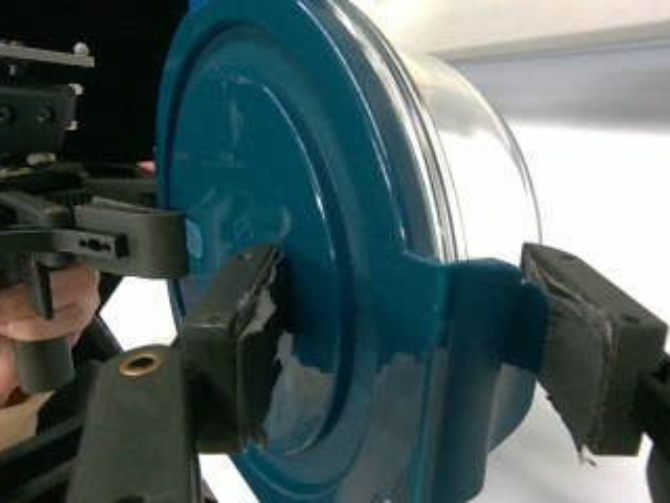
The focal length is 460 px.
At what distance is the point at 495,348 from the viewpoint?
0.072 meters

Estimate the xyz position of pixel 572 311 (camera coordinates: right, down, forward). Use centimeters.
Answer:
(4.0, 1.0, 7.4)

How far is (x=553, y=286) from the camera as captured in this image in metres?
0.081

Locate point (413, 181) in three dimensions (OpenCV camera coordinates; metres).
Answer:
(0.013, -0.012, 0.075)

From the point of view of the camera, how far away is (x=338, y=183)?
85 mm

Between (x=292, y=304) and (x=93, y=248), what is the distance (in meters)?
0.093

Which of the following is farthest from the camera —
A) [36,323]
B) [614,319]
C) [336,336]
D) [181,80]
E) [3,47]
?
[36,323]

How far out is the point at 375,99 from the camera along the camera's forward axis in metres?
0.077

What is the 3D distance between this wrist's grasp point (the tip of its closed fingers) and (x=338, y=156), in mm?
40

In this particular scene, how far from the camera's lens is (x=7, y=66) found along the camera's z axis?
21.0cm

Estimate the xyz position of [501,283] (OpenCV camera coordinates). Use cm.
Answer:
(2.6, 0.5, 7.0)

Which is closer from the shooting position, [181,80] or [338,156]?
[338,156]

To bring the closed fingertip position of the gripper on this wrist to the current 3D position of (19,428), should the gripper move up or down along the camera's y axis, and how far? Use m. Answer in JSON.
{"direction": "down", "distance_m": 0.100}

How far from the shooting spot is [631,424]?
67 millimetres

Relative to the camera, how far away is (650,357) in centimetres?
6.5

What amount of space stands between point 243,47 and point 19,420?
27.8cm

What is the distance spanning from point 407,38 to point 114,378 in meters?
0.317

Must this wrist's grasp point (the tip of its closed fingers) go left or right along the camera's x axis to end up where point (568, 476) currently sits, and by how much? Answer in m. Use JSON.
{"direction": "right", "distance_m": 0.063}

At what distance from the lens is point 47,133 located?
225mm

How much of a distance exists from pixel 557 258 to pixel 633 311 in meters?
0.023

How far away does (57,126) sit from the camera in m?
0.229

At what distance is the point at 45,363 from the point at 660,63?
13.22 inches

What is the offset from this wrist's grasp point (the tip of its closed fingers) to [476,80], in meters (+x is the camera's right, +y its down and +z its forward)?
(0.070, -0.110, 0.158)

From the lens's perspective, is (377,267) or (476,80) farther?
(476,80)

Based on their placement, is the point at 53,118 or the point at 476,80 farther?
the point at 476,80

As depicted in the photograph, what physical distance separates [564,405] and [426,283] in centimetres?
3.4

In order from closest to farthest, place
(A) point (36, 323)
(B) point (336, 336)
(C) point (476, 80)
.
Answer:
(B) point (336, 336) < (A) point (36, 323) < (C) point (476, 80)
